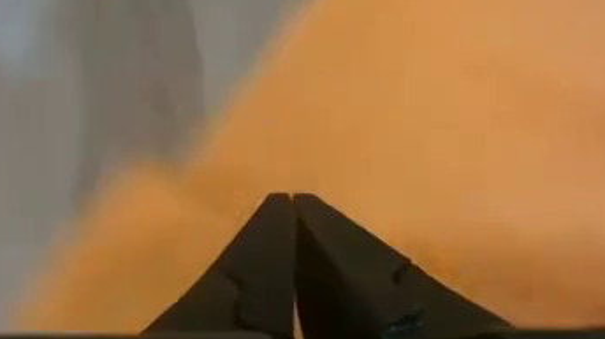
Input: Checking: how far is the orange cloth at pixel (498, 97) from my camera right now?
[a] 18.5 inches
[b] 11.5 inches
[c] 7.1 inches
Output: c
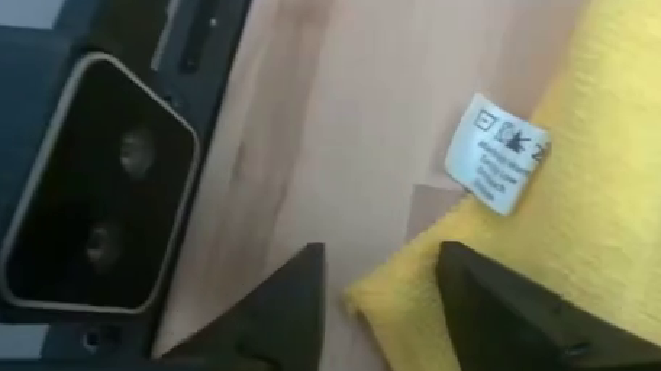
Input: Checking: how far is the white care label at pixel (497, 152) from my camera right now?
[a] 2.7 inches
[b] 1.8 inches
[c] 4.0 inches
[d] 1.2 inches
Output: c
